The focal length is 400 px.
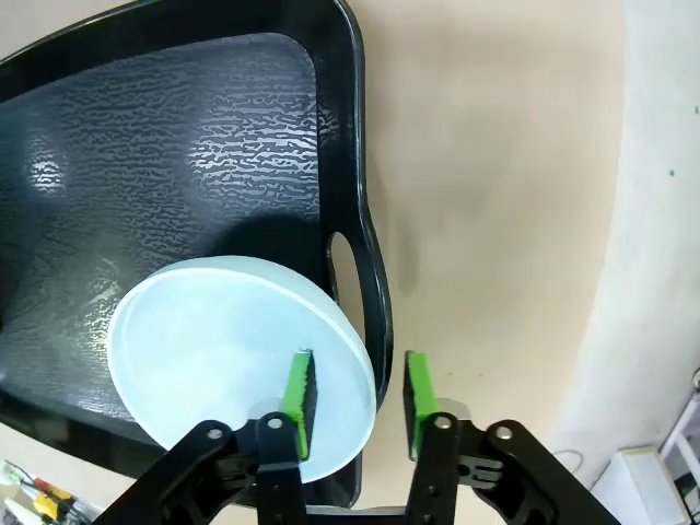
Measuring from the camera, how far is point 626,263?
1066 millimetres

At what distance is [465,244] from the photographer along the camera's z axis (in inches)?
6.63

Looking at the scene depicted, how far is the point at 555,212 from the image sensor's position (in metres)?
0.158

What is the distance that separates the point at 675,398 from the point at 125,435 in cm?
194.0

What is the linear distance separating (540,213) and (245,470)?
0.150 m

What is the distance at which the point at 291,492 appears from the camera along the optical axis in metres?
0.078

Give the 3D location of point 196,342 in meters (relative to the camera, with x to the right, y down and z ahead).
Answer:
(-0.070, 0.032, 0.165)

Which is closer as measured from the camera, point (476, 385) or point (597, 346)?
point (476, 385)

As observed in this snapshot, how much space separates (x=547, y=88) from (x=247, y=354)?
6.67 inches

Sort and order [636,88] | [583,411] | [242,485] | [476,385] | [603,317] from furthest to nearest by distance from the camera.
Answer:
[583,411] → [603,317] → [636,88] → [476,385] → [242,485]

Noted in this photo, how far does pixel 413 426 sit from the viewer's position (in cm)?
11.2

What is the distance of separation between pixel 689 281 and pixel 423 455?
5.004 ft

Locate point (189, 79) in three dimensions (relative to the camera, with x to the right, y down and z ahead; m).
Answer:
(-0.070, -0.082, 0.146)

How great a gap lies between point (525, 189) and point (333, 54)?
9.5 centimetres

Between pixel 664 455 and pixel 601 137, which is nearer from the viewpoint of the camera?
pixel 601 137

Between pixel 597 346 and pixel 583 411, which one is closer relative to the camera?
pixel 597 346

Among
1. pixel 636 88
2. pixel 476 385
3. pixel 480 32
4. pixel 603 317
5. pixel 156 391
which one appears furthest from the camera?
pixel 603 317

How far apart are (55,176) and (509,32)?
230mm

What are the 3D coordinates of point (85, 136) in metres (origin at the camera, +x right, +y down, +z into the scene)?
(-0.134, -0.067, 0.158)

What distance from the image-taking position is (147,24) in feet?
0.400

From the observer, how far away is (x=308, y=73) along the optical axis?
0.142 m

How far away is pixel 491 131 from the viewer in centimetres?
14.7

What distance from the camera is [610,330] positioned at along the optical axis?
1169mm
